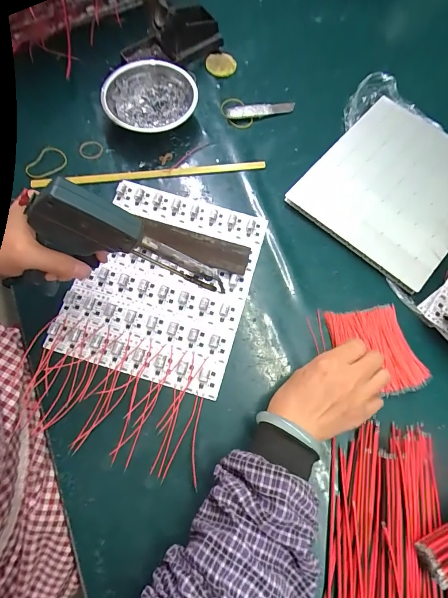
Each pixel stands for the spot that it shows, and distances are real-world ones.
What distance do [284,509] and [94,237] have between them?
0.271 meters

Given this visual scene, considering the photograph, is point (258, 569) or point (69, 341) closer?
point (258, 569)

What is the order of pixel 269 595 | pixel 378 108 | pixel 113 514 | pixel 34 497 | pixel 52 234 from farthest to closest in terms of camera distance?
pixel 378 108, pixel 34 497, pixel 113 514, pixel 52 234, pixel 269 595

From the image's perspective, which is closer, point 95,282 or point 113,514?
point 113,514

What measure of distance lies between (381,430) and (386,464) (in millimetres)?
36

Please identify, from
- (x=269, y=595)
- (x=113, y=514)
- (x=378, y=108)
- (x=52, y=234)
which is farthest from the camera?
(x=378, y=108)

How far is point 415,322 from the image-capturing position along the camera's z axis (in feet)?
1.404

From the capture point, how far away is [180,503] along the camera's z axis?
13.56 inches

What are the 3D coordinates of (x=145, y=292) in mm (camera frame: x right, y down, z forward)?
(-96, -8, 421)

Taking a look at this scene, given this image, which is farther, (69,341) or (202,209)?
(202,209)

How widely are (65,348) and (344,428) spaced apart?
1.018ft

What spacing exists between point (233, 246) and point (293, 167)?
156mm

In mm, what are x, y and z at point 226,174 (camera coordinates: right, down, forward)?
(3, -176, 489)

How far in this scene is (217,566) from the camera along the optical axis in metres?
0.253

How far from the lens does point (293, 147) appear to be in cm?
49.4

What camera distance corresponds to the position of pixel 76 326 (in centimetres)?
40.4

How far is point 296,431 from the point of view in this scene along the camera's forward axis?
31.1 cm

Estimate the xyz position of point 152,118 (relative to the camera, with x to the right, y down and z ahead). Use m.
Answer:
(-0.109, -0.274, 0.524)

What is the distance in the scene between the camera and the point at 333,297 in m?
0.433

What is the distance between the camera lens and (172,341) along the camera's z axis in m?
0.403

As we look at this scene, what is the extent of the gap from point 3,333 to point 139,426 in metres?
0.174

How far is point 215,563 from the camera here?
25.5 cm

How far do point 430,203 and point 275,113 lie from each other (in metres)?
0.256
